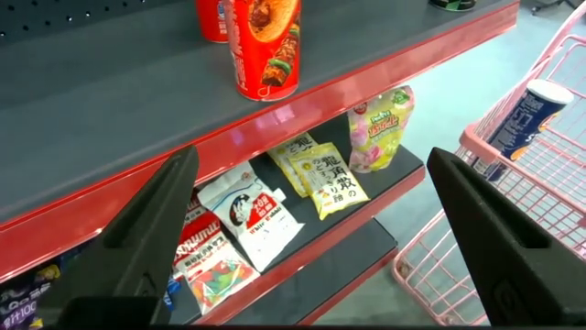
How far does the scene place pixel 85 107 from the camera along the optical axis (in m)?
0.30

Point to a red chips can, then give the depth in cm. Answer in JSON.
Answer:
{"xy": [265, 46], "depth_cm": 25.2}

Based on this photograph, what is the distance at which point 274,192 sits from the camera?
691mm

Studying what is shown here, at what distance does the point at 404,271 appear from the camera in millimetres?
1032

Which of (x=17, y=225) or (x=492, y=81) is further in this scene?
(x=492, y=81)

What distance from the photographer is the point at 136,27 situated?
410 mm

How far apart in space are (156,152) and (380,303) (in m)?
1.01

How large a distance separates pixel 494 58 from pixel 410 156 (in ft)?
5.73

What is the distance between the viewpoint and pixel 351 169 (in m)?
0.77

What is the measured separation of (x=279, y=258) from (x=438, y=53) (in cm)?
46.6

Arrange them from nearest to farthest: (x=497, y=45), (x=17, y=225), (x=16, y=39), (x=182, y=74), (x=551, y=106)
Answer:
1. (x=17, y=225)
2. (x=182, y=74)
3. (x=16, y=39)
4. (x=551, y=106)
5. (x=497, y=45)

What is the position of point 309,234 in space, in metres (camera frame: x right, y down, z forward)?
(0.038, 0.138, 0.663)

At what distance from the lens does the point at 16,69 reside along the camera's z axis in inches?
13.72

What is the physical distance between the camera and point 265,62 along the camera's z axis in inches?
10.40

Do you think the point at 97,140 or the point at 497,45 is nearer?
the point at 97,140

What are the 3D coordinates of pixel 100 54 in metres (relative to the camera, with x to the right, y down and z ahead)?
(-0.237, -0.144, 0.367)

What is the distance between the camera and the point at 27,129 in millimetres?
280

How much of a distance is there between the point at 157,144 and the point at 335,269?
2.839 feet
